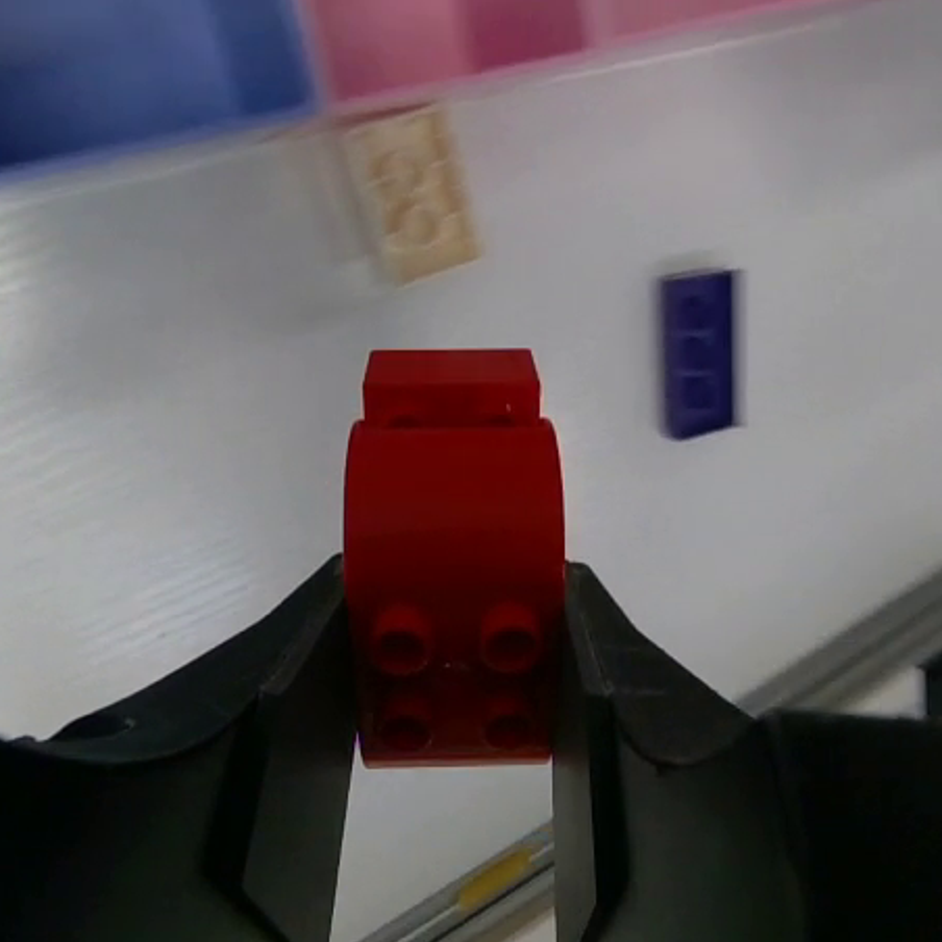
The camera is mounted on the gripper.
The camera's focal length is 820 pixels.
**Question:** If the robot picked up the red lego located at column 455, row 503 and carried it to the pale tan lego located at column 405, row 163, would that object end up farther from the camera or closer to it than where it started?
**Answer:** farther

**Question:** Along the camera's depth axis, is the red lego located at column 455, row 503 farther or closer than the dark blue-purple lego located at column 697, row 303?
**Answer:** closer

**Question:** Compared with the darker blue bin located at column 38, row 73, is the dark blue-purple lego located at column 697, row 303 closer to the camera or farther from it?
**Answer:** farther

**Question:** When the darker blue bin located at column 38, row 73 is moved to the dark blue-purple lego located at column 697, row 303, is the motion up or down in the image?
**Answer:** down

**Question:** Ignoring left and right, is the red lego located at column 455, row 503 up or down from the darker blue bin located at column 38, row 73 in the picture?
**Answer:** down

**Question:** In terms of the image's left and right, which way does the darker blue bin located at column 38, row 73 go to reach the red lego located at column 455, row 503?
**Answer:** right

